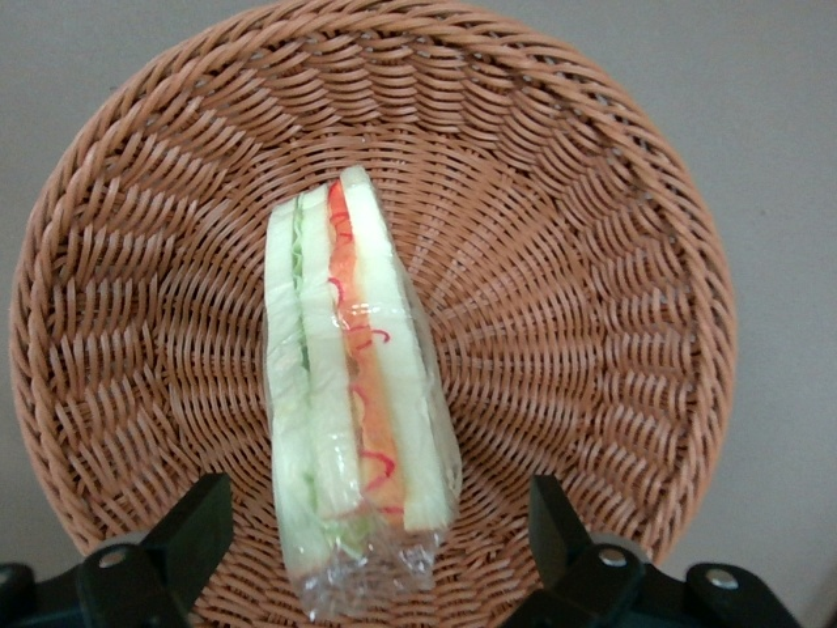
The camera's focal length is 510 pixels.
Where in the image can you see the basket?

x=561, y=261

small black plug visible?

no

